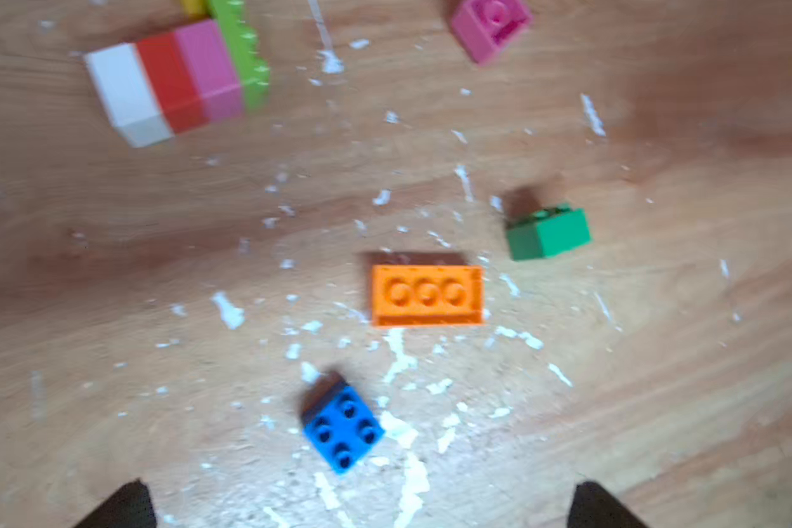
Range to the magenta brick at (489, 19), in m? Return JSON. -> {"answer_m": 0.243}
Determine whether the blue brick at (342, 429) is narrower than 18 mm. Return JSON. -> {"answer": false}
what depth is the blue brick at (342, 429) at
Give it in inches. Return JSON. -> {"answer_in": 8.4}
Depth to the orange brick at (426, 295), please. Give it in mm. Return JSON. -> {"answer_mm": 239}
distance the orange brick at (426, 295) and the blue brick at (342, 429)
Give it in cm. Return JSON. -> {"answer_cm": 8.1}
